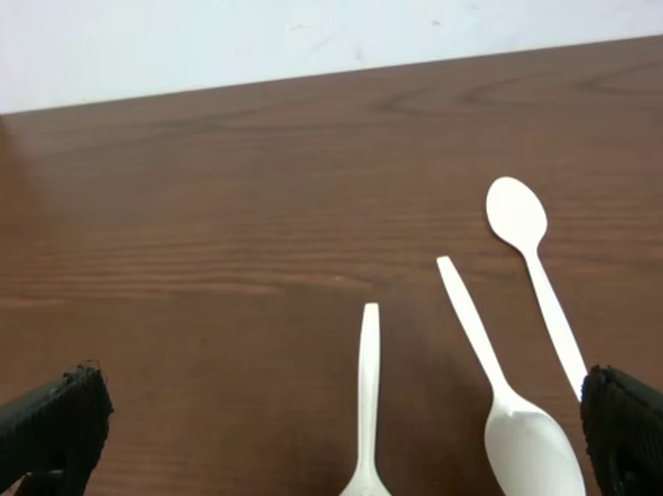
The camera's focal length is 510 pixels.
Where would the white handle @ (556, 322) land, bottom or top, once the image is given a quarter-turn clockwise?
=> Bottom.
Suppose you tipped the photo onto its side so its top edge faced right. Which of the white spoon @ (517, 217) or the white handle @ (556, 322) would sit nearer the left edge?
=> The white handle.
